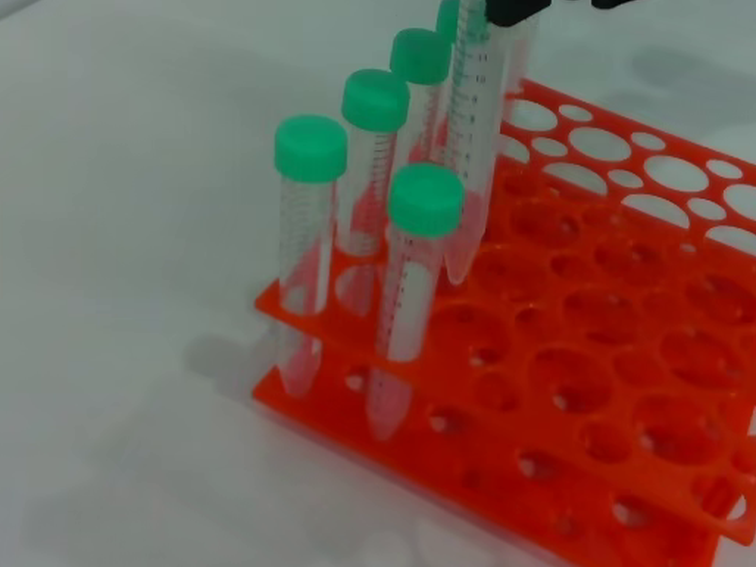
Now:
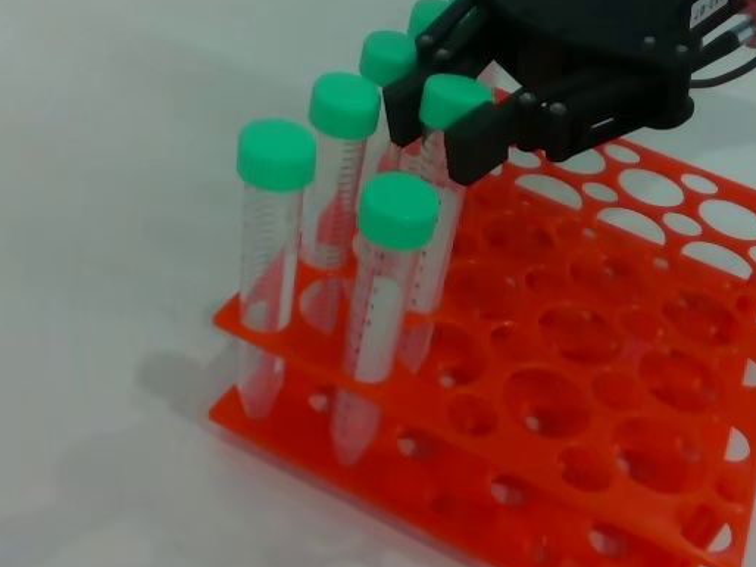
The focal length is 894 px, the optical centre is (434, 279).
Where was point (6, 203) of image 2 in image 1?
[60, 198]
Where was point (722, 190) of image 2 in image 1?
[747, 175]
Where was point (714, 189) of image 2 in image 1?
[739, 174]
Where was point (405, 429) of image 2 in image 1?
[436, 407]
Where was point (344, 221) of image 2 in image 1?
[377, 210]
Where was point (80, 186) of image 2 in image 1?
[128, 180]
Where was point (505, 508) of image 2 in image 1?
[531, 482]
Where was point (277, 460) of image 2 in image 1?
[316, 436]
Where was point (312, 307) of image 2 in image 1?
[347, 291]
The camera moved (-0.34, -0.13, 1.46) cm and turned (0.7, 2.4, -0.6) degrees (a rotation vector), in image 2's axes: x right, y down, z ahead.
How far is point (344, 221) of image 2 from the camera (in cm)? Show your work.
Match in image 1: (377, 210)
Lens distortion: small
With the camera's turn undone = (377, 210) rotated by (-0.7, -2.4, 0.6) degrees = (340, 220)
Shift in x = 340 - 344 = -4 px, too small to triangulate
Depth: about 28.7 cm
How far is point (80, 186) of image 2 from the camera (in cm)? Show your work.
Match in image 1: (128, 180)
Lens distortion: small
With the camera's turn undone = (128, 180) rotated by (-0.7, -2.4, 0.6) degrees = (87, 186)
Shift in x = 87 - 80 = 7 px, too small to triangulate
Depth: about 38.4 cm
